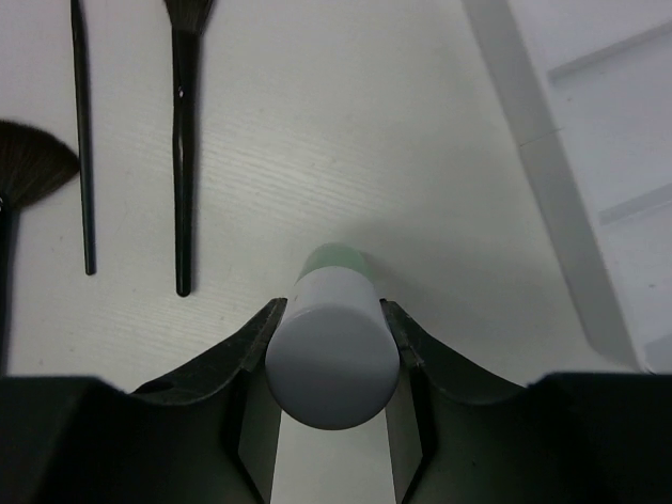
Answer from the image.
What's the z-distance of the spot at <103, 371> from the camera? The distance between the camera and the spot at <103, 371> comes out to 24.1 centimeters.
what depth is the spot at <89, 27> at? Seen from the camera, the spot at <89, 27> lies at a depth of 22.8 centimeters.
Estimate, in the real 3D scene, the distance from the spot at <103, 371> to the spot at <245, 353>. The spot at <245, 353> lies at a distance from the spot at <103, 371> of about 19.2 centimeters.
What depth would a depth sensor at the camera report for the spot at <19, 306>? Along the camera's viewing axis, the spot at <19, 306> is 23.8 centimeters out.
